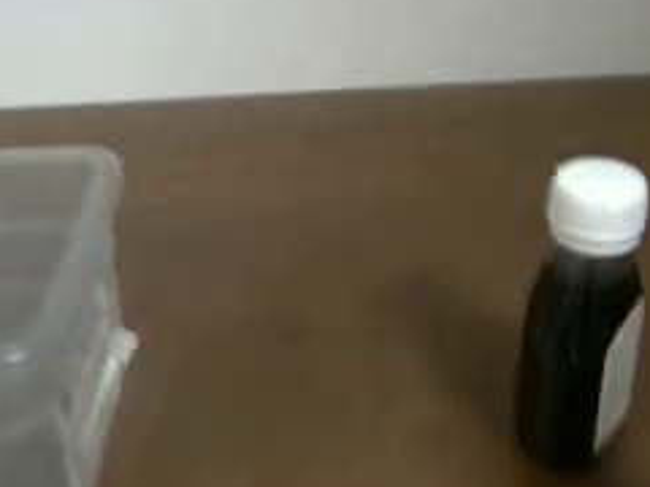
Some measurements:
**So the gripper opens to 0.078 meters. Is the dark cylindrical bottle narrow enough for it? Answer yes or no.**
yes

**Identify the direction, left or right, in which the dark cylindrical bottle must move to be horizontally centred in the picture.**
left

